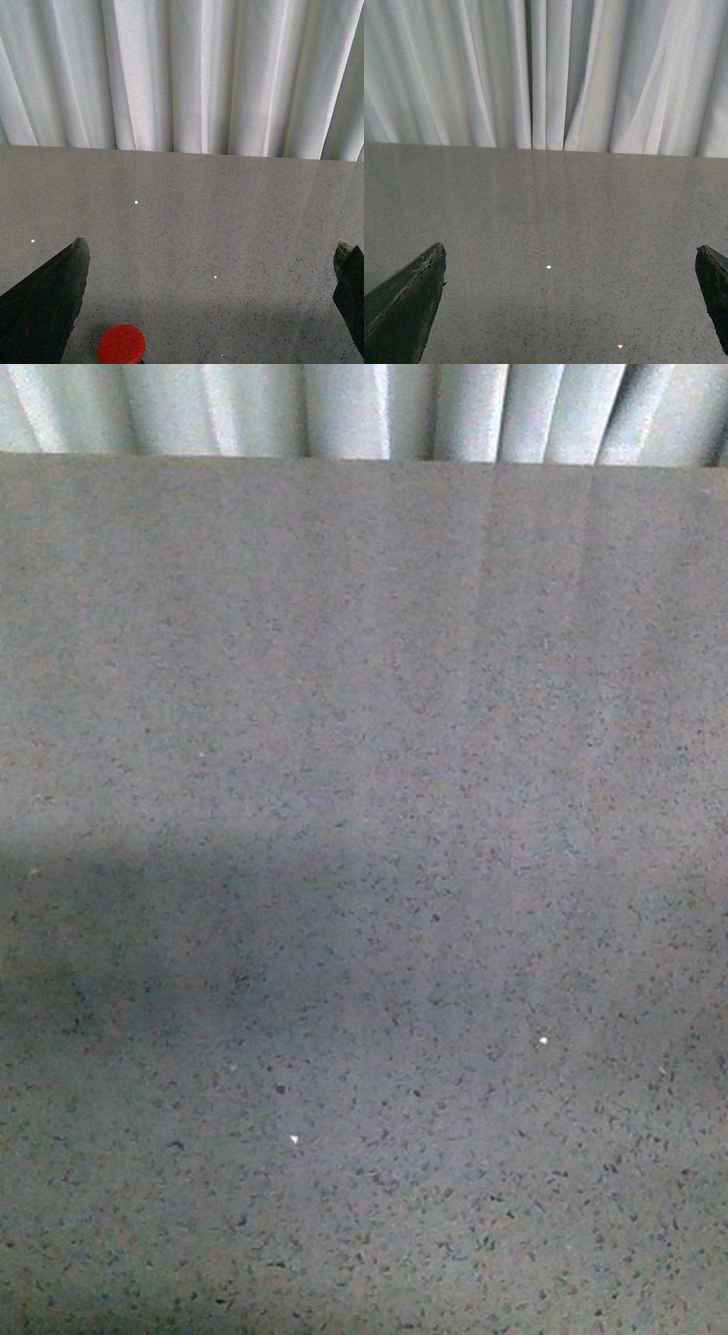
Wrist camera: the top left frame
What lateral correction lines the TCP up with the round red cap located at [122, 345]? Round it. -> Left by 6 cm
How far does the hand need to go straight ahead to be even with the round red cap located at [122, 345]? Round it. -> Roughly 7 cm
